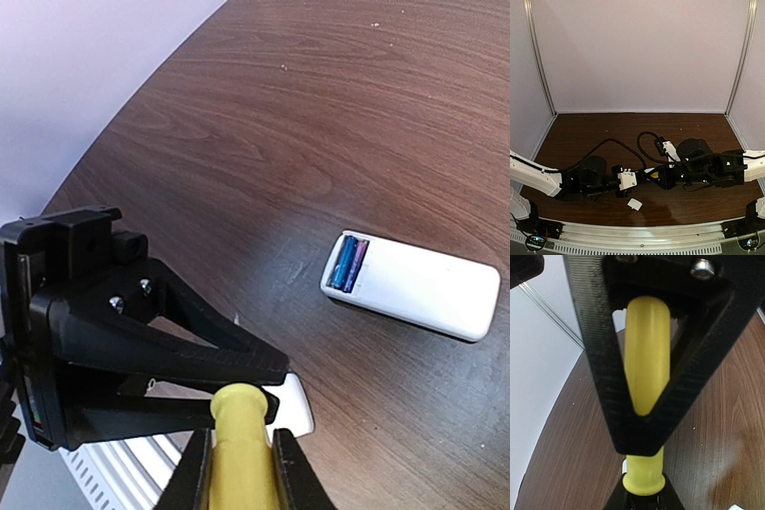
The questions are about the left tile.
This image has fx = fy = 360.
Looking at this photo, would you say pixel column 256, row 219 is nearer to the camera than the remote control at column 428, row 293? No.
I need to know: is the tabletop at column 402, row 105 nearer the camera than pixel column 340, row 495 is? No.
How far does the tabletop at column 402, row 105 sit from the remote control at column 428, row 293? 202 mm.
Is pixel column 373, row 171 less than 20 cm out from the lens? No.
